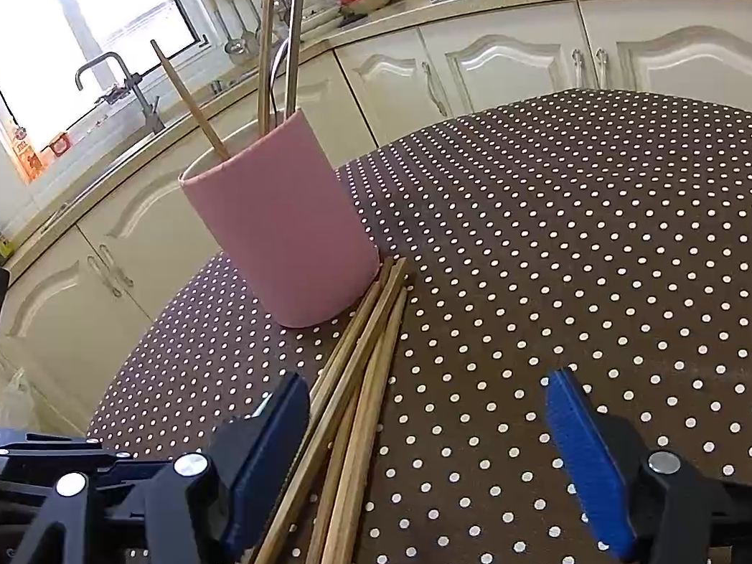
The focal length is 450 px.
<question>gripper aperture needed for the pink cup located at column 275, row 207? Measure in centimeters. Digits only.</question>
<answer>7.4</answer>
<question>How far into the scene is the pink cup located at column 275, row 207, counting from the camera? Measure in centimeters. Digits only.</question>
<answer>21.1</answer>
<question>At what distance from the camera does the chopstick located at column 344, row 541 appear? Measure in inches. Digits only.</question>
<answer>5.3</answer>
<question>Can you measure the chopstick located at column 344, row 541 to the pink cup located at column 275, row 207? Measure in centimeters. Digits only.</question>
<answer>15.5</answer>
